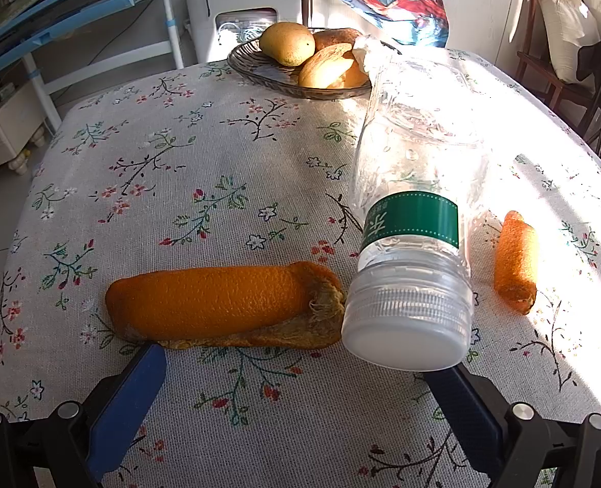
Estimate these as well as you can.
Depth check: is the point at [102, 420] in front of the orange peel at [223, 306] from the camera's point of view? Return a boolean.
True
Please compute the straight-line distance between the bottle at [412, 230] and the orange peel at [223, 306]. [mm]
Around 65 mm.
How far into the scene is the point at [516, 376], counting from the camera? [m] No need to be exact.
Around 0.10 m.
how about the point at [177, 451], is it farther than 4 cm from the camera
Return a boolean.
True
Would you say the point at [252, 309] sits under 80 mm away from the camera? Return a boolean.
False
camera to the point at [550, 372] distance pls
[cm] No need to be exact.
Around 10 cm.
